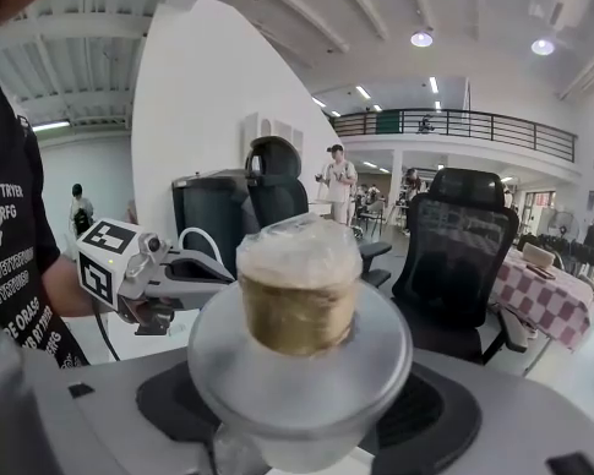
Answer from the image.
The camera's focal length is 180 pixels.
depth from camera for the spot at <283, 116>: 2.78 m or so.
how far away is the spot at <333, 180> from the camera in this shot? The camera is 2.78 m from the spot at <333, 180>.
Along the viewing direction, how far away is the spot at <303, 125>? That's 3.15 m.
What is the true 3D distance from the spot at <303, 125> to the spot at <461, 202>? Around 3.17 m.
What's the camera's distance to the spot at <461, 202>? Maybe 0.69 m.
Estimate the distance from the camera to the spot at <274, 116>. Around 2.63 m.
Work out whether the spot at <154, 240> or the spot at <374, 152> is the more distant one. The spot at <374, 152> is farther.
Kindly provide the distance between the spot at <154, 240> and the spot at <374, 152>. My estimate is 6.55 m.
